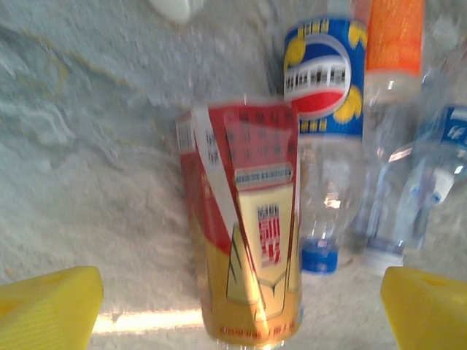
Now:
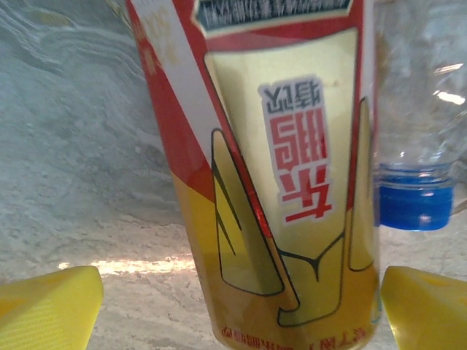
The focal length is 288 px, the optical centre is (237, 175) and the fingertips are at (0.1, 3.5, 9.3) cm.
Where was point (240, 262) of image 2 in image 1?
[238, 289]
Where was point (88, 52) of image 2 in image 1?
[143, 163]
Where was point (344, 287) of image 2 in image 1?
[285, 300]
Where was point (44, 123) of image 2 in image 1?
[110, 202]
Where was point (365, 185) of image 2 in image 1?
[295, 251]
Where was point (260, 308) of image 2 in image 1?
[245, 313]
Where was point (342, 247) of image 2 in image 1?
[285, 280]
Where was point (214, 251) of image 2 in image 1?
[224, 283]
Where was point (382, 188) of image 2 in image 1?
[303, 250]
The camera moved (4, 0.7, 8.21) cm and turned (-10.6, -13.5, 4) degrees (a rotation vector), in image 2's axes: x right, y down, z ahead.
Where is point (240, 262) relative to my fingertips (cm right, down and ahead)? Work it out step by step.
Same point in image 1: (238, 289)
Lens distortion: small
Without the rotation = (238, 289) rotated by (10.6, 13.5, -4) degrees = (311, 231)
Disparity in x = 311 − 240 = 71 px
Pixels from centre = 311 − 237 = 74 px
Depth = (focal length × move right − pixels from centre × move ahead) / disparity = (288 × 4 − 74 × 8.21) / 71 = (1152 − 607.54) / 71 = 544.46 / 71 = 7.7 cm
Right of the camera = (x − centre x) × depth / focal length = (240 − 237) × 7.7 / 288 = 0.1 cm
Down from the camera = (y − centre y) × depth / focal length = (262 − 175) × 7.7 / 288 = 2.3 cm
Offset = (right, down, depth) − fingertips = (0.1, 2.3, 7.7) − (0.1, 3.5, 9.3) = (0.0, -1.2, -1.6) cm
Between the fingers? maybe
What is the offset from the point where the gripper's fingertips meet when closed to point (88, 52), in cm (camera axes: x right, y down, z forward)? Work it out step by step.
Same point in image 1: (143, 163)
Lens distortion: small
Without the rotation = (143, 163) rotated by (10.6, 13.5, -4) degrees = (210, 114)
Disparity in x = 210 − 88 = 122 px
Pixels from centre = 210 − 237 = -27 px
Depth = (focal length × move right − pixels from centre × move ahead) / disparity = (288 × 4 − (-27) × 8.21) / 122 = (1152 − (-221.67)) / 122 = 1373.67 / 122 = 11.3 cm
Right of the camera = (x − centre x) × depth / focal length = (88 − 237) × 11.3 / 288 = -5.8 cm
Down from the camera = (y − centre y) × depth / focal length = (52 − 175) × 11.3 / 288 = -4.8 cm
Offset = (right, down, depth) − fingertips = (-5.8, -4.8, 11.3) − (0.1, 3.5, 9.3) = (-5.9, -8.3, 2.0) cm
Between the fingers? no
